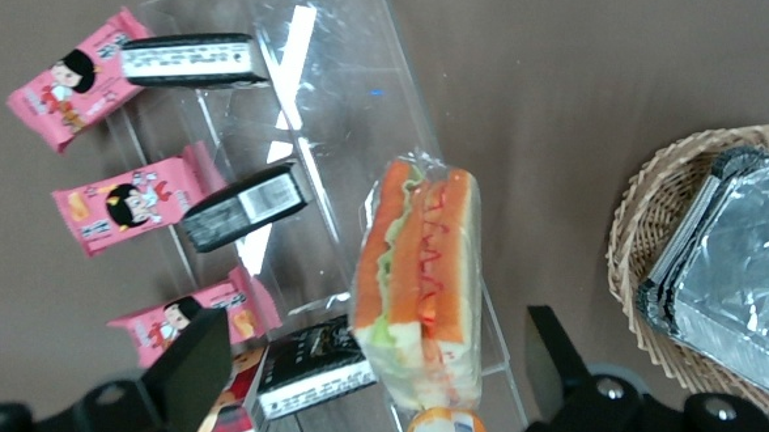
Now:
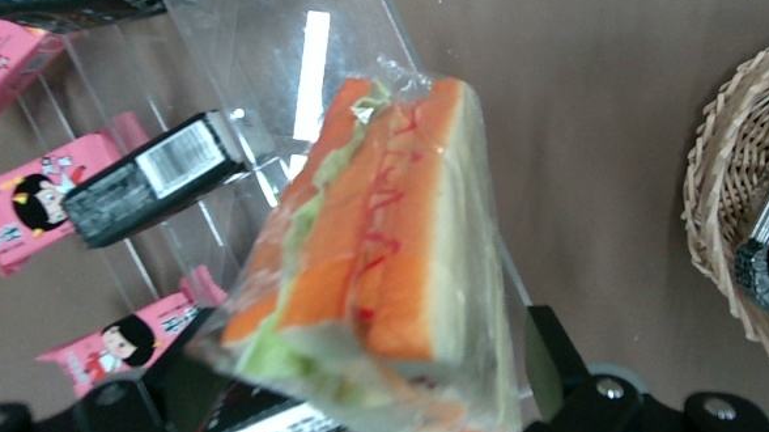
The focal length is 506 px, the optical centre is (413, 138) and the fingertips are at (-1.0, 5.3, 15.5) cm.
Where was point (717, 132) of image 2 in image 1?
[636, 199]
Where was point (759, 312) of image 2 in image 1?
[649, 329]
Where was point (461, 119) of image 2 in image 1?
[469, 205]
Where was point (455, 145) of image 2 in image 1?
[467, 225]
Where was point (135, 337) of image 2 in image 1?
[190, 313]
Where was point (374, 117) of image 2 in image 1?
[414, 193]
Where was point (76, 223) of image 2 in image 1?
[190, 234]
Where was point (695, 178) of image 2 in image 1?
[617, 229]
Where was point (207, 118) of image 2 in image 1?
[291, 172]
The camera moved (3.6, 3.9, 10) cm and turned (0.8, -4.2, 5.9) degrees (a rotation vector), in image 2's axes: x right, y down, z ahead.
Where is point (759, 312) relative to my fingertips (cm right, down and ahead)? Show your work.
Match in image 1: (649, 329)
Lens distortion: small
With the camera's turn undone = (649, 329) rotated by (-0.8, 4.2, -5.9) degrees = (717, 316)
Disparity in x = 717 − 759 = -42 px
Pixels from centre = 717 − 413 = 304 px
Depth = (focal length × move right − pixels from centre × move ahead) ÷ disparity = (506 × 3.6 − 304 × 10) ÷ (-42) = (1821.6 − 3040) ÷ (-42) = -1218.4 ÷ (-42) = 29.0 cm
Right of the camera ≈ 20.1 cm
Down from the camera ≈ 10.1 cm
Offset = (right, down, depth) − fingertips = (20.1, 10.1, 29.0) − (-1.0, 5.3, 15.5) = (21.1, 4.8, 13.5) cm
If I closed now, would that point be between the fingertips? no
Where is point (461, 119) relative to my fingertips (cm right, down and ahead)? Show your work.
Match in image 1: (469, 205)
Lens distortion: small
With the camera's turn undone = (469, 205) rotated by (-0.8, 4.2, -5.9) degrees = (514, 205)
Disparity in y = 205 − 119 = 86 px
Pixels from centre = 205 − 138 = 67 px
Depth = (focal length × move down − pixels from centre × move ahead) ÷ disparity = (506 × 3.9 − 67 × 10) ÷ 86 = (1973.4 − 670) ÷ 86 = 1303.4 ÷ 86 = 15.2 cm
Right of the camera = (x − centre x) × depth ÷ focal length = (461 − 413) × 15.2 ÷ 506 = 1.4 cm
Down from the camera = (y − centre y) × depth ÷ focal length = (119 − 138) × 15.2 ÷ 506 = -0.6 cm
Offset = (right, down, depth) − fingertips = (1.4, -0.6, 15.2) − (-1.0, 5.3, 15.5) = (2.4, -5.9, -0.3) cm
If I closed now, would that point be between the fingertips? no
